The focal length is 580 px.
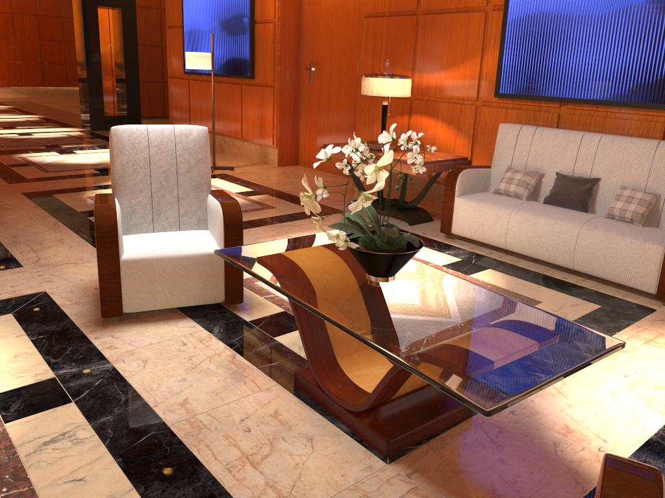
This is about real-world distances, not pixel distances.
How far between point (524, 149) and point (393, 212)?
1264 mm

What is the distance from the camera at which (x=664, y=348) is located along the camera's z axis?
2949 mm

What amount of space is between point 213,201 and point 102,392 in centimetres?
124

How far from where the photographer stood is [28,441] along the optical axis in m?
2.04

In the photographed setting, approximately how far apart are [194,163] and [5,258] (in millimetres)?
1599

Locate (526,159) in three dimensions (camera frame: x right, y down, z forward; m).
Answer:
(1.53, -0.53, 4.54)

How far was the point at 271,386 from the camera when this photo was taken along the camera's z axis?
8.05ft

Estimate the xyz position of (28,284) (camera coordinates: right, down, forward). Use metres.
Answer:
(-1.81, 0.35, 3.44)

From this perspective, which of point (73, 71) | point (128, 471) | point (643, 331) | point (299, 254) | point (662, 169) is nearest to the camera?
point (128, 471)

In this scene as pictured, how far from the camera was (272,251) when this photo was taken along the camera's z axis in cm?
266

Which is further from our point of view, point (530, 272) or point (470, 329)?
point (530, 272)

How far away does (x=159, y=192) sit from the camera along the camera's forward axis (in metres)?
3.27

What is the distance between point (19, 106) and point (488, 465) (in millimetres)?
16626

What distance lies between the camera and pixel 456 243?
4618mm

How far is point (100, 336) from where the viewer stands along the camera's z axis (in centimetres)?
284

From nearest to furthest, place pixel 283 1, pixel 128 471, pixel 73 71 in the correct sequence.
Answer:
pixel 128 471, pixel 283 1, pixel 73 71

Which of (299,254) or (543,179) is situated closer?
(299,254)

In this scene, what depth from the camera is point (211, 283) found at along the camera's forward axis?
3.09 m

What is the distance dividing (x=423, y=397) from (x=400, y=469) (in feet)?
1.13

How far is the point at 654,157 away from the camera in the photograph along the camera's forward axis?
12.6 ft

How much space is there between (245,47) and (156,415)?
641 centimetres

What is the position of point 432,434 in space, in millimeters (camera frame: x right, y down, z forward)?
(378, 787, 2167)
